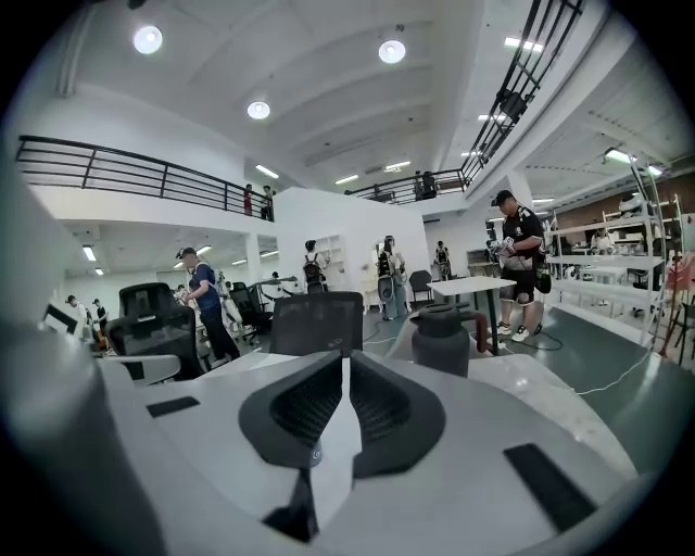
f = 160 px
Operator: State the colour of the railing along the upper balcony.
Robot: The railing along the upper balcony is black.
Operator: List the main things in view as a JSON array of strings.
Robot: ["people", "office chairs", "jug", "tables", "shelves", "ceiling lights", "balcony railing", "cables"]
Operator: Which is nearer to the camera, would you say: point (409, 226) or point (428, 168)?
Robot: point (409, 226)
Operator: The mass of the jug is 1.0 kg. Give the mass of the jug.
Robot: The mass of the jug is 1.0 kg.
Operator: Check whether the distance from the camera to the jug @ (440, 339) is below 0.1 meters. Return a boolean.
Robot: false
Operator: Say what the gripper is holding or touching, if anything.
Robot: The gripper does not appear to be holding anything.
